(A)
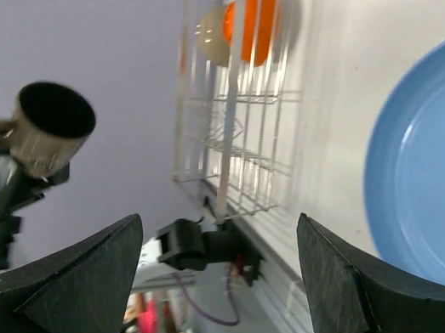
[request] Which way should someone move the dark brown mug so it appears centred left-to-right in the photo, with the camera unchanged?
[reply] right
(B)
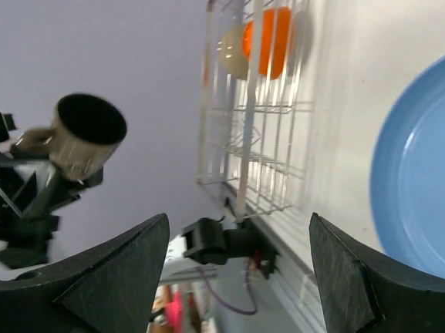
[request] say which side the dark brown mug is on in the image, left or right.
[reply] left
